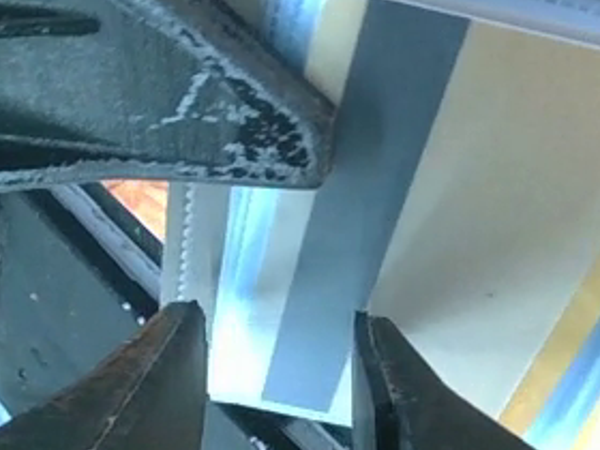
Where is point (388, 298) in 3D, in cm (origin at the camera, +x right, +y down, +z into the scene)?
(1.4, 1.2, 14.6)

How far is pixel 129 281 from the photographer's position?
29.8 cm

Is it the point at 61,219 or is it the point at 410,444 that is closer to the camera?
the point at 410,444

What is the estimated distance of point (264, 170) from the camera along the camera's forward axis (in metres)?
0.126

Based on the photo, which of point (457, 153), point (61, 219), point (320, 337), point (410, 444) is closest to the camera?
point (410, 444)

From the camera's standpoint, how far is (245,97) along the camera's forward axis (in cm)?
11.8

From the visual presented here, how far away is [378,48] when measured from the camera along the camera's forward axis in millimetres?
122

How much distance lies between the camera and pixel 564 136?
12.6 centimetres

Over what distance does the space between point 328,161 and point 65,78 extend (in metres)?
0.037

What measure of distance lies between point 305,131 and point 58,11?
34 millimetres

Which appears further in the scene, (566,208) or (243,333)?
(243,333)

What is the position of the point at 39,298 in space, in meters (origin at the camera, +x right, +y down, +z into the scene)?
(-0.097, 0.027, 0.344)

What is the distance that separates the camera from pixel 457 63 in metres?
0.123

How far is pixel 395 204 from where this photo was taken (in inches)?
5.35

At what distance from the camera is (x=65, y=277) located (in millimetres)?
321

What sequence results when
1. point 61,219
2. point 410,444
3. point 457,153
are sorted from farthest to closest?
point 61,219, point 457,153, point 410,444

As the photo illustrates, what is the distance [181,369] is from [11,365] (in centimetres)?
27.7

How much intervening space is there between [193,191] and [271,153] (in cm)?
2.0

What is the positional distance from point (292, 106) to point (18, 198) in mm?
235

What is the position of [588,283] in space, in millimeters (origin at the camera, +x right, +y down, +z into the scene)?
(43, 9, 137)

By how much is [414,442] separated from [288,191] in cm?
5.6

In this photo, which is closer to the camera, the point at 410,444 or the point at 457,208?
the point at 410,444

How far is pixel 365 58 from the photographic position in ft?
0.404
